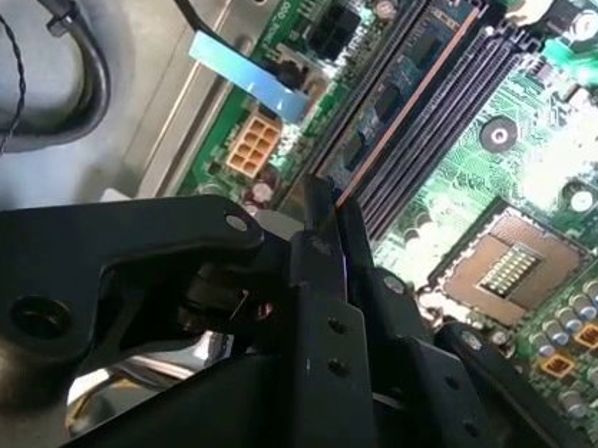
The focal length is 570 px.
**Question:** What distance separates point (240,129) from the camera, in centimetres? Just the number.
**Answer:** 17.3

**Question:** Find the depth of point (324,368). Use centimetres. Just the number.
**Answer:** 8.0

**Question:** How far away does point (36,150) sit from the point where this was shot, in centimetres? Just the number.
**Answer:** 19.4

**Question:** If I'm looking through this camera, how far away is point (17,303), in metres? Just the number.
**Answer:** 0.069

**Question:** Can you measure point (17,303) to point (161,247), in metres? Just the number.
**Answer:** 0.027

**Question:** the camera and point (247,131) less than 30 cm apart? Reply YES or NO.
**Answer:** YES

